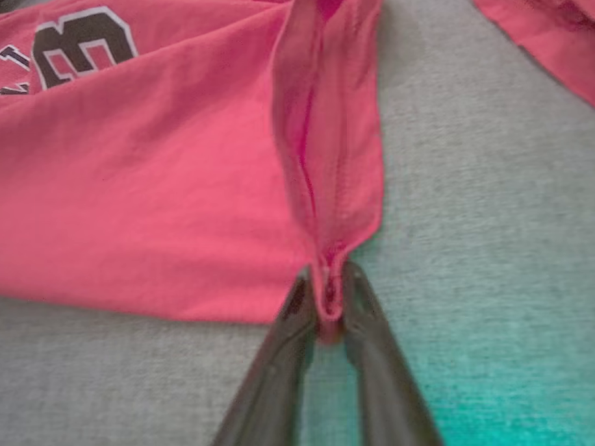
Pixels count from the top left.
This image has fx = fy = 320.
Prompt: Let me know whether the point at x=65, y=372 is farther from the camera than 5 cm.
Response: Yep.

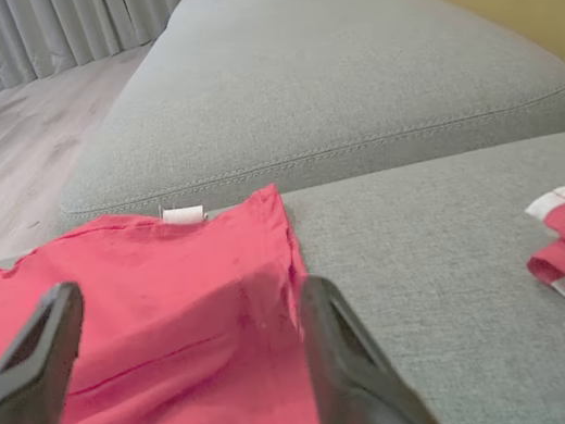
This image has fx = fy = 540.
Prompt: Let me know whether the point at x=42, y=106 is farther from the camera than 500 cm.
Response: Nope.

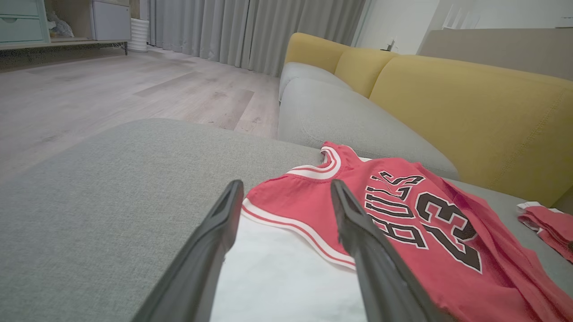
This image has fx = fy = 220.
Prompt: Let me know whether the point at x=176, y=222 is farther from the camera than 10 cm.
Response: Yep.

